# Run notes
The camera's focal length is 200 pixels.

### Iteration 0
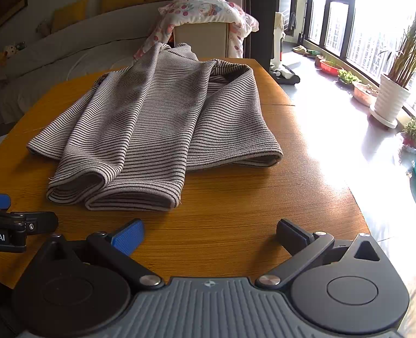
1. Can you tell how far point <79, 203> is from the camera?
about 16.9 centimetres

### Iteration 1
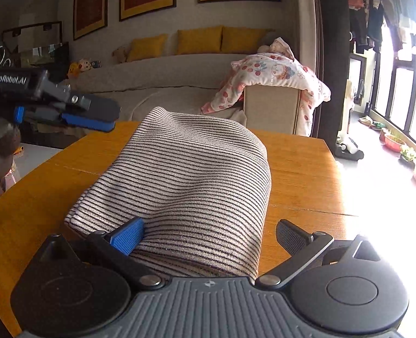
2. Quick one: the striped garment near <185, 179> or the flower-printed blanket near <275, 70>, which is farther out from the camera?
the flower-printed blanket
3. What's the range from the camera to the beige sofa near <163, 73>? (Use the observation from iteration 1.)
about 157.8 centimetres
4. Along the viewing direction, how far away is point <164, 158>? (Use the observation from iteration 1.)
about 17.3 centimetres
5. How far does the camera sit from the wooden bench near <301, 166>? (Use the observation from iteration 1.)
about 32.1 centimetres
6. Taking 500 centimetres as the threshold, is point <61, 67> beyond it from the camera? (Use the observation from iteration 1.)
no
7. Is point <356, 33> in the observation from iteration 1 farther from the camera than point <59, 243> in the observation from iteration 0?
yes
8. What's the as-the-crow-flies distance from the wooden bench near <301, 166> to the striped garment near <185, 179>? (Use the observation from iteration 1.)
about 24.1 centimetres
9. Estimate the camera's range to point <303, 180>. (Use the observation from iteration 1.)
about 28.6 centimetres
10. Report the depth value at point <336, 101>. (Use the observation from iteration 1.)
about 111.2 centimetres
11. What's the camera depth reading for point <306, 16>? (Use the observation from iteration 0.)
about 269.1 centimetres
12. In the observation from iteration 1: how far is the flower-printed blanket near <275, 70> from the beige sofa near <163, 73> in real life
about 115.9 centimetres
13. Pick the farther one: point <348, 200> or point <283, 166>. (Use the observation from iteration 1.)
point <283, 166>
